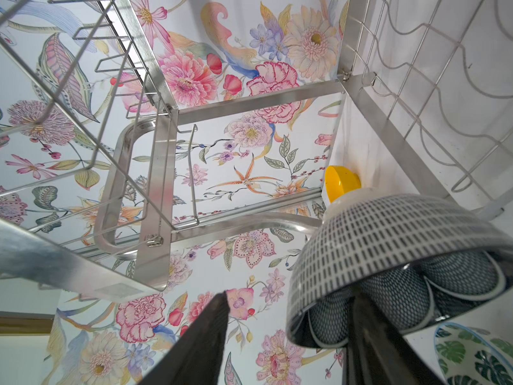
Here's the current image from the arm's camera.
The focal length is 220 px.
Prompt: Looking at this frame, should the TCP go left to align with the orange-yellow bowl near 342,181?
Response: no

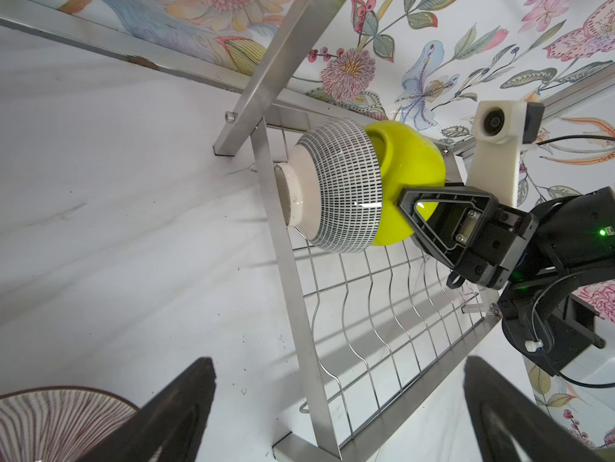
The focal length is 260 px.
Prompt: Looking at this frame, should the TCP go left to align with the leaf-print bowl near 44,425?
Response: yes

